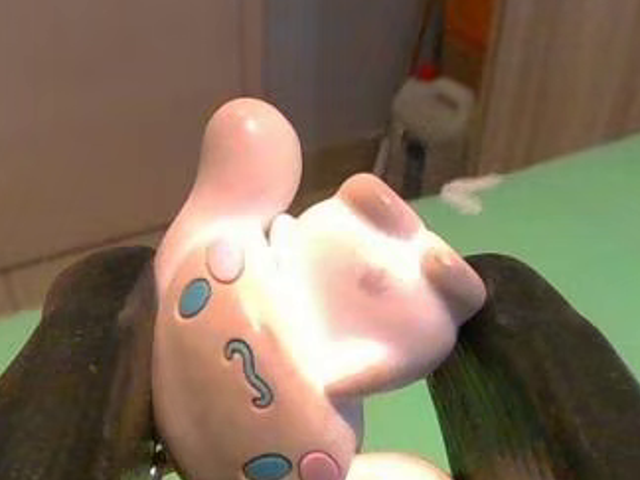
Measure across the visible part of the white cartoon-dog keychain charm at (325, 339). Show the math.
Actual size ≈ 2.9 cm
Edge pixels: (155, 327), (451, 349)
Size in the image = √((451 - 155)² + (349 - 327)²) = 297 px
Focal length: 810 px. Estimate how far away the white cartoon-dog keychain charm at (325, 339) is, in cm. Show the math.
Distance from the camera = focal length × actual size / size in the image = 810 × 2.9 / 297 = 7.9 cm
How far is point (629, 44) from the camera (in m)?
0.846
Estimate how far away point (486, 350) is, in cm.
7.7
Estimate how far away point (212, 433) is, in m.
0.074
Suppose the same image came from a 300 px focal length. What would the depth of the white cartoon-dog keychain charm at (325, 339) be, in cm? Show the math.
Distance from the camera = focal length × actual size / size in the image = 300 × 2.9 / 297 = 2.9 cm
